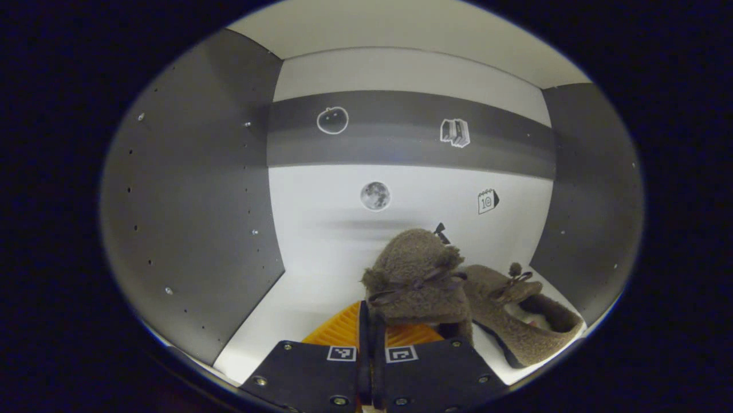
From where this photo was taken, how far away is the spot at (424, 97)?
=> About 20.1cm from the camera.
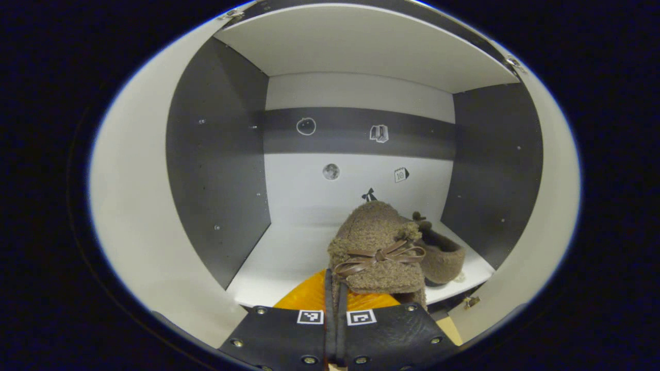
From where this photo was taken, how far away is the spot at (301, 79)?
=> About 31.5cm from the camera.
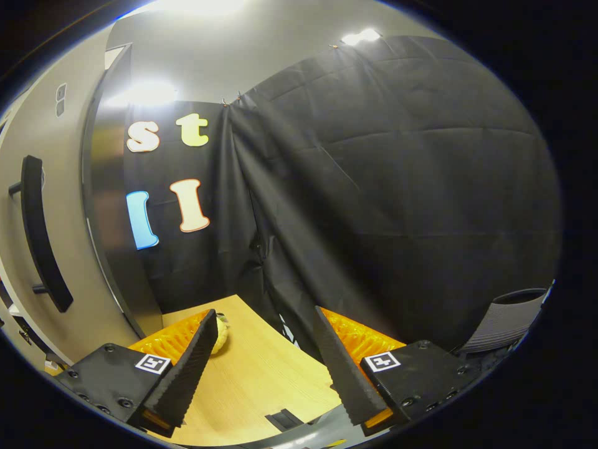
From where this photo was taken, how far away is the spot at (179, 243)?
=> About 84.0cm from the camera.
